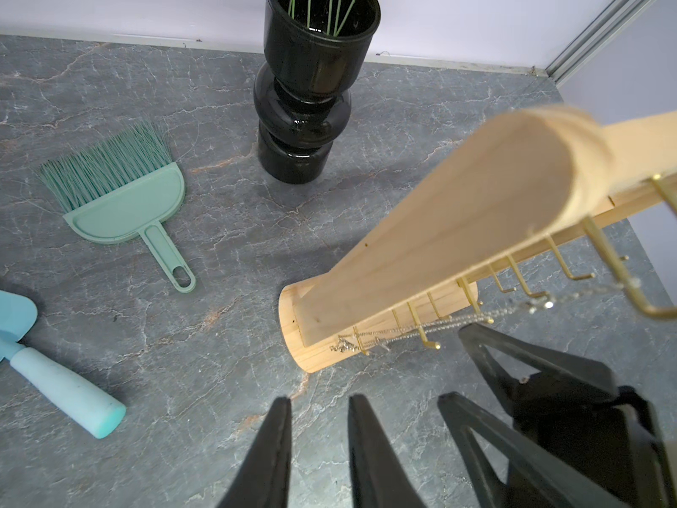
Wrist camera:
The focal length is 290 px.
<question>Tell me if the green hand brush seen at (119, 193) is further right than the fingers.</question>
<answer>No</answer>
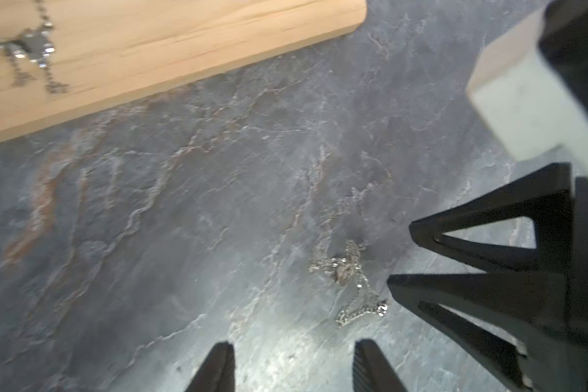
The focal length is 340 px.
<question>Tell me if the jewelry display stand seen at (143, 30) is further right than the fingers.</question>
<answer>No</answer>
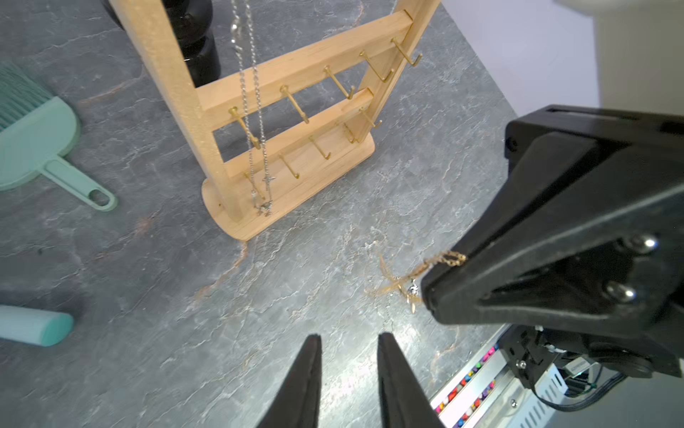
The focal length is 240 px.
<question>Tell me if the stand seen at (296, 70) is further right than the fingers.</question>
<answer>No</answer>
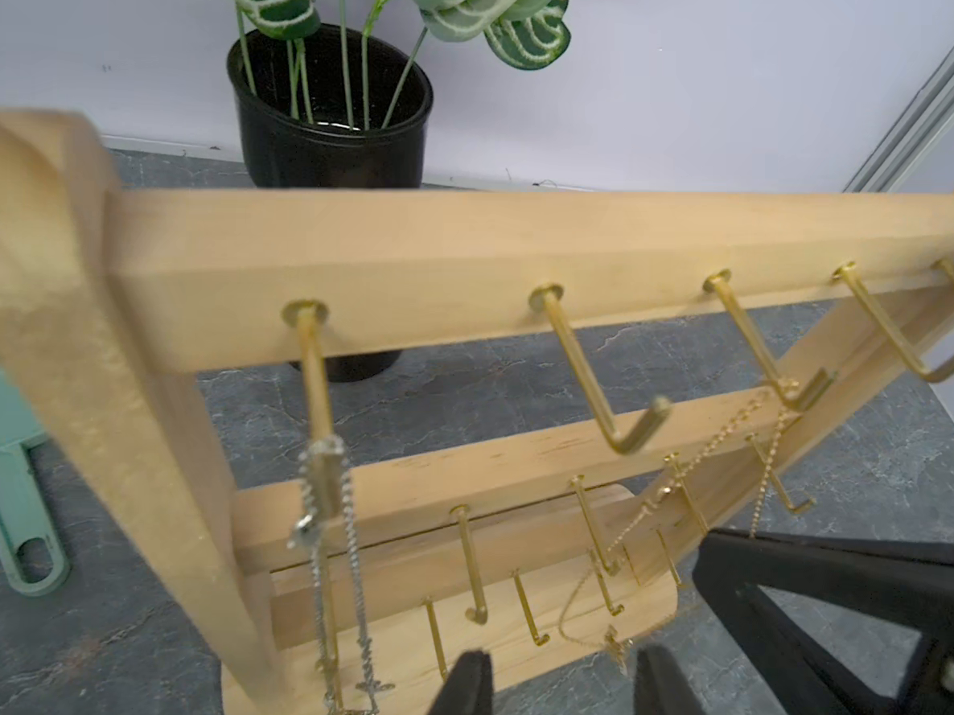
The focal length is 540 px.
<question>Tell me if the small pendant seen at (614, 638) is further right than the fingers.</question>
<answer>Yes</answer>
